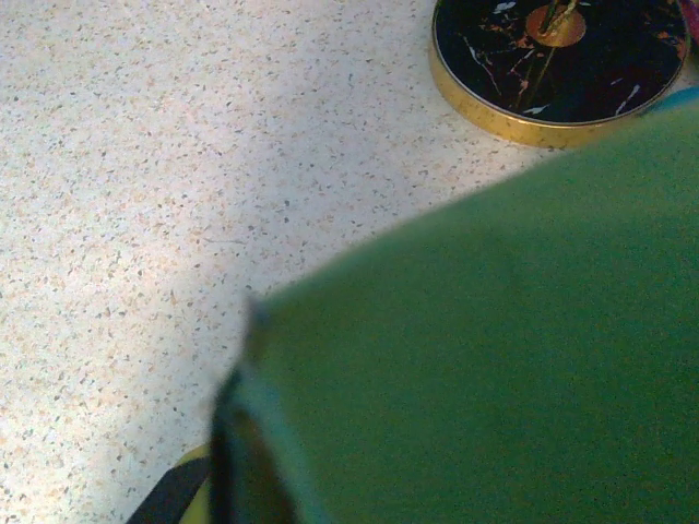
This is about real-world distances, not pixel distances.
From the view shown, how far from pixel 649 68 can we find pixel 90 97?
373 mm

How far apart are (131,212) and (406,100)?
0.636 ft

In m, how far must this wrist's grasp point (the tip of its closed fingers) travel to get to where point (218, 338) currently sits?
0.16

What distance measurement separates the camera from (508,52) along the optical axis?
26.2 centimetres

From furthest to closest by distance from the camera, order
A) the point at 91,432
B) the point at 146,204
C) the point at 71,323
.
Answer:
the point at 146,204 → the point at 71,323 → the point at 91,432

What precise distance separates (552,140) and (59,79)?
1.159 feet

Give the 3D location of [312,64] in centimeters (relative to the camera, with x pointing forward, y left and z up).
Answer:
(30.0, 2.6, 13.9)

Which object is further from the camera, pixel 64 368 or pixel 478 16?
pixel 478 16

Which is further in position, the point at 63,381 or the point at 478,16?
the point at 478,16

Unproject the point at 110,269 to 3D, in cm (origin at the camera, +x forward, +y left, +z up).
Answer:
(26.0, 14.7, -0.5)

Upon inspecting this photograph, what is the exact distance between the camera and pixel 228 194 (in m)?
0.27

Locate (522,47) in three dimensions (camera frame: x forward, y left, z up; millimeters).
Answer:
(263, -108, 133)

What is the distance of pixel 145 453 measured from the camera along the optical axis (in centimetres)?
22.2

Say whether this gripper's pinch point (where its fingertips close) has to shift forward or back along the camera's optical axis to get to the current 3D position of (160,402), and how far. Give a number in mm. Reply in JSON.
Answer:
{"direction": "forward", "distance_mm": 137}

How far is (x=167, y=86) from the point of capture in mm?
305

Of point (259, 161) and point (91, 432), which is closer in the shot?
point (91, 432)

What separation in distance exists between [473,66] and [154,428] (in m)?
0.28

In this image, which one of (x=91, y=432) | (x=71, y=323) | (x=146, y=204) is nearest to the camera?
(x=91, y=432)

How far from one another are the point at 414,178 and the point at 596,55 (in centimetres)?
13.3

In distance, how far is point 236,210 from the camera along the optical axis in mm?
266

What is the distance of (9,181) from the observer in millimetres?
290

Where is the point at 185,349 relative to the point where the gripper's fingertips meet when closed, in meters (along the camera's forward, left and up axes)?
(0.146, 0.094, -0.016)

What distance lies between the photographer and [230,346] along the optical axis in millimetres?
237

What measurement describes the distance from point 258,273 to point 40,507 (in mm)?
163

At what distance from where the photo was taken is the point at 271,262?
0.25 meters

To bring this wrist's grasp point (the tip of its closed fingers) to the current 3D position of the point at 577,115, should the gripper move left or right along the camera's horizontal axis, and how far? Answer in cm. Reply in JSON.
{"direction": "right", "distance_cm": 13.0}

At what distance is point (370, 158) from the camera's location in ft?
0.88
